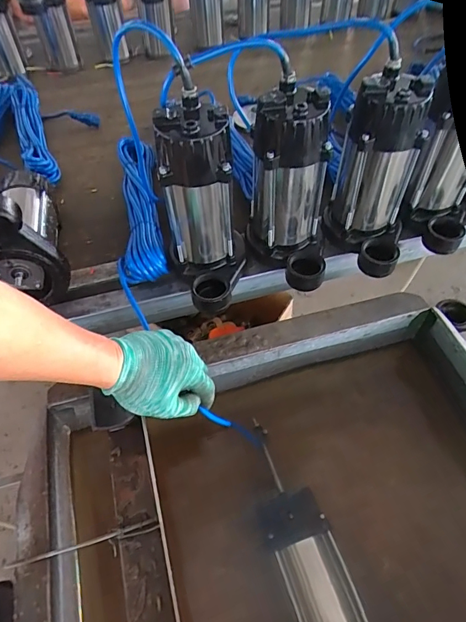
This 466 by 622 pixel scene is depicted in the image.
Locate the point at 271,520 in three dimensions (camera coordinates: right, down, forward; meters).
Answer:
(0.052, 0.286, 0.552)

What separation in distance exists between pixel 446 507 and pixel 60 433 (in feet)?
1.741

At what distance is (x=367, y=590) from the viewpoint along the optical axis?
53.1cm

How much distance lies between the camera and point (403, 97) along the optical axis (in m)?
0.487

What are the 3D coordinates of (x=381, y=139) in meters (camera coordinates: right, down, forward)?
(0.190, -0.220, 0.520)

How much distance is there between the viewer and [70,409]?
53.9cm

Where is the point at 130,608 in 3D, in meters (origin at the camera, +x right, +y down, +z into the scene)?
(-0.098, 0.283, 0.386)

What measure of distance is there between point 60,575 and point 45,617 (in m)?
0.042

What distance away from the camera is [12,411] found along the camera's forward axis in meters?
1.380

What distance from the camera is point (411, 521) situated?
0.559 metres

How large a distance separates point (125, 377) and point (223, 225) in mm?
255

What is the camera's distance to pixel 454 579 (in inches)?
19.96

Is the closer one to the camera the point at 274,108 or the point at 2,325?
the point at 2,325

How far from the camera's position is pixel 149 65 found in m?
1.086

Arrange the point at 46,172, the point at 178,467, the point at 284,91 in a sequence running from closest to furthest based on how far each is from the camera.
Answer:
1. the point at 284,91
2. the point at 178,467
3. the point at 46,172

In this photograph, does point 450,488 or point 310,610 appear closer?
point 310,610

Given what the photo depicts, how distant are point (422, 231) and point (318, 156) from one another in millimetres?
272

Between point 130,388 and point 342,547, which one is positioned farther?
point 342,547

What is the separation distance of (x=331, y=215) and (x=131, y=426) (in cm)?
45.6

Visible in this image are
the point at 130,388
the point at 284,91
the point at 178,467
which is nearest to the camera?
the point at 130,388

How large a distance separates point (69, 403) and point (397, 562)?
1.576 ft

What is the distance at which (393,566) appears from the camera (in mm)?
539

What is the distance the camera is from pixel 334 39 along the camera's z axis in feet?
3.965
